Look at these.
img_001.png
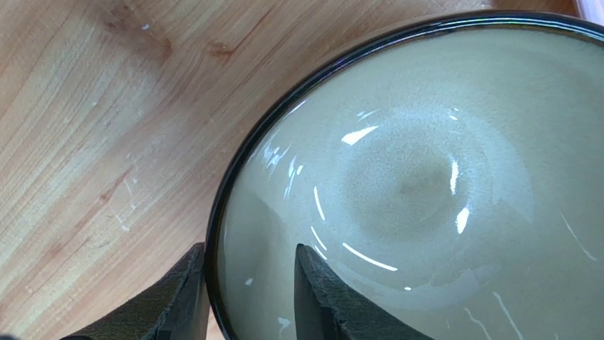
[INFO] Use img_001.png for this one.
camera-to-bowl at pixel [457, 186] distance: 0.166 meters
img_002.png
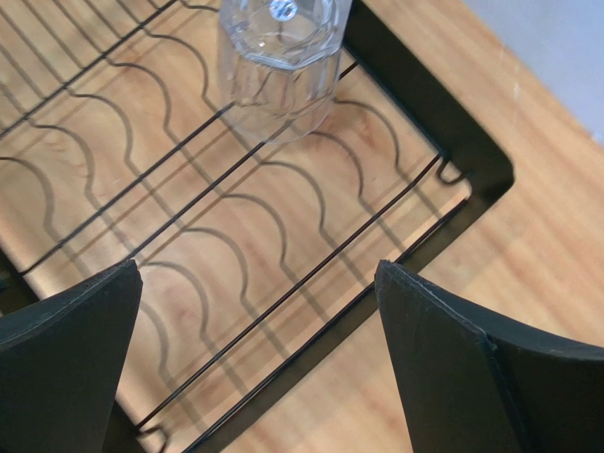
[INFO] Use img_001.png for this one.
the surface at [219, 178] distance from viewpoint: 0.183 meters
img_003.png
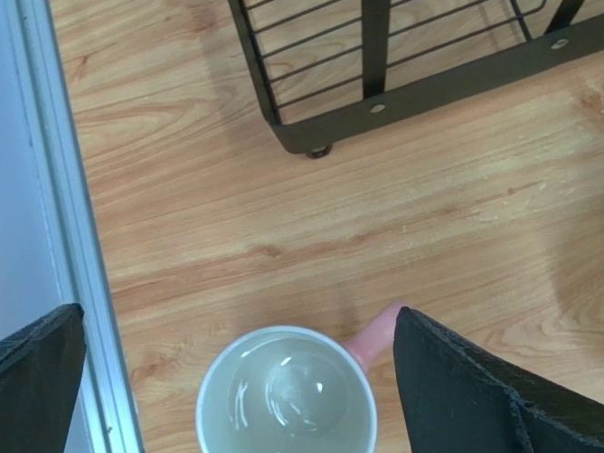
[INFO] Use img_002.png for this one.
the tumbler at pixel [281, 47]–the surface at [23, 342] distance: 0.181 meters
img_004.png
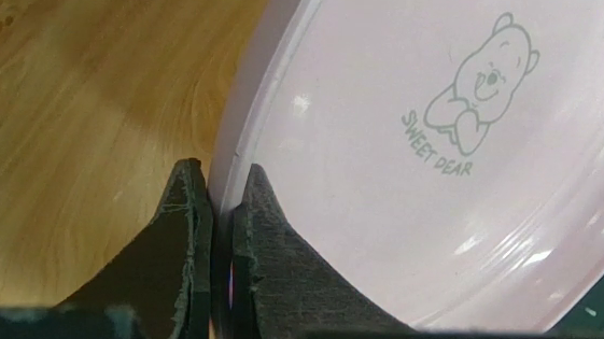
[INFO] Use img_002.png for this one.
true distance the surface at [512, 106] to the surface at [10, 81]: 0.393 meters
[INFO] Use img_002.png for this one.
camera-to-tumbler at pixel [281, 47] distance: 0.207 meters
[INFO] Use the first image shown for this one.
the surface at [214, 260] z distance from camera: 0.126 meters
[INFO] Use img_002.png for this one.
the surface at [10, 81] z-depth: 0.292 meters
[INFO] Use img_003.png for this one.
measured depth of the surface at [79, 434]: 0.384 meters
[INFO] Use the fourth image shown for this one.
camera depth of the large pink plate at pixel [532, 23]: 0.185 meters
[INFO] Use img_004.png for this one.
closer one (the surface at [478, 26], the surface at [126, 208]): the surface at [478, 26]
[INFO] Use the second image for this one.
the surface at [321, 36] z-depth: 0.207 meters
